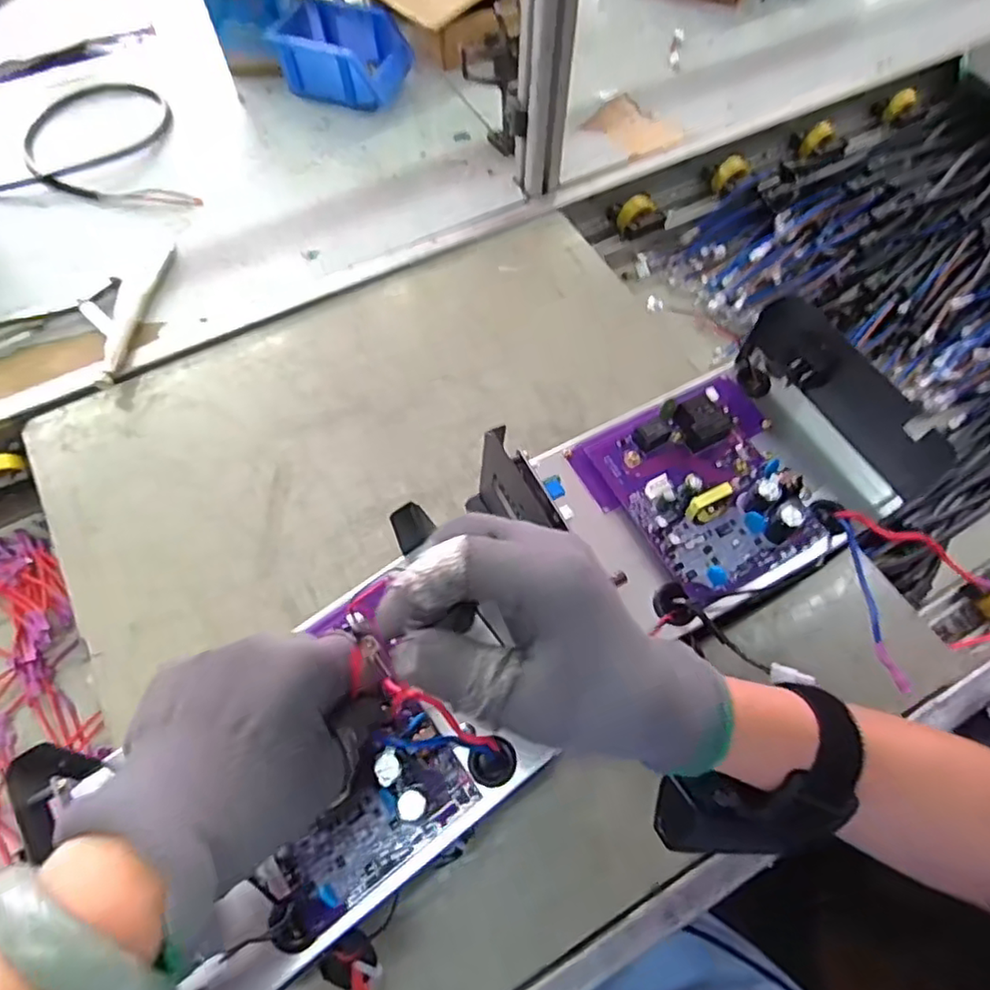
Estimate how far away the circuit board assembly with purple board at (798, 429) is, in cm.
40.2
